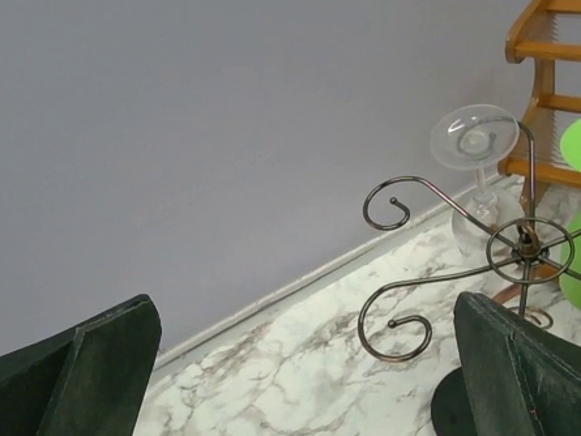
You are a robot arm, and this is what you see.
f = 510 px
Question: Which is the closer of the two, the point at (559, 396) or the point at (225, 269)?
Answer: point at (559, 396)

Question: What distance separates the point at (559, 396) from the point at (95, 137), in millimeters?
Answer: 576

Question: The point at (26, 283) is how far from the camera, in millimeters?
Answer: 664

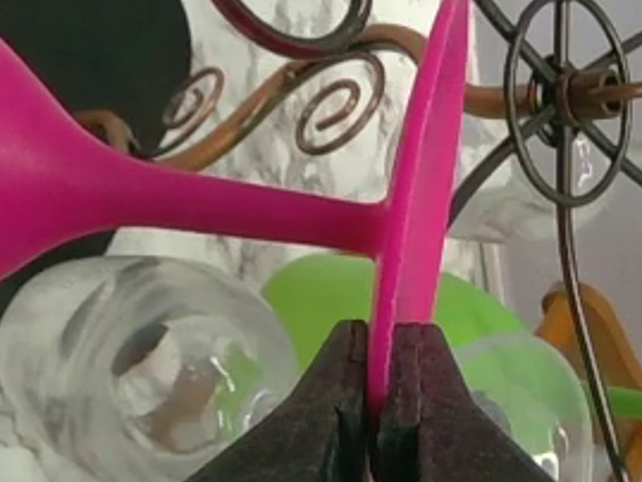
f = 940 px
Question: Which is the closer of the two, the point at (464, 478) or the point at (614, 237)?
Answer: point at (464, 478)

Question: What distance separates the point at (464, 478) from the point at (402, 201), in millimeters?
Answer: 55

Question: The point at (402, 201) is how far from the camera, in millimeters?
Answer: 132

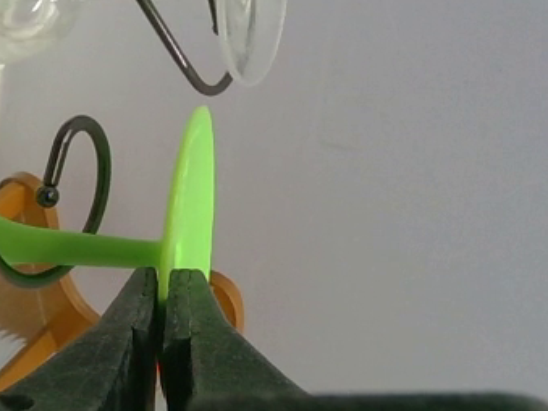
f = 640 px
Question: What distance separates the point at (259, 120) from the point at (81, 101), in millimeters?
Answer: 170

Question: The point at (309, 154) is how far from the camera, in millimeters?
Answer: 501

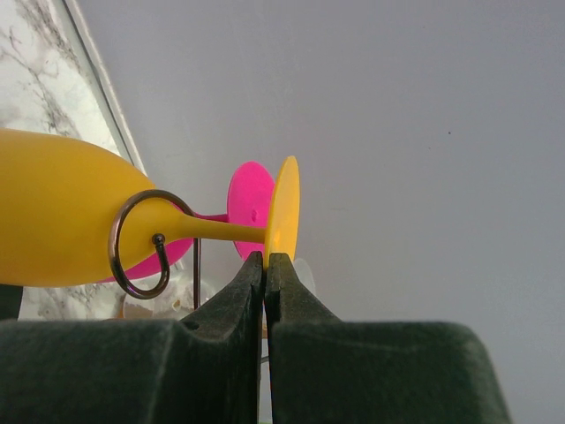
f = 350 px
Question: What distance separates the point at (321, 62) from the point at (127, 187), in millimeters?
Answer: 384

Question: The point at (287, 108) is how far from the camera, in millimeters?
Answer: 506

